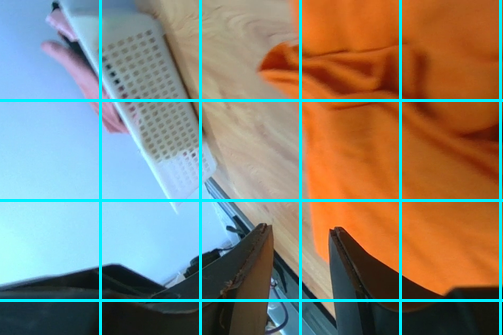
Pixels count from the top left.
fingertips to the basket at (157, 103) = 0.439 m.
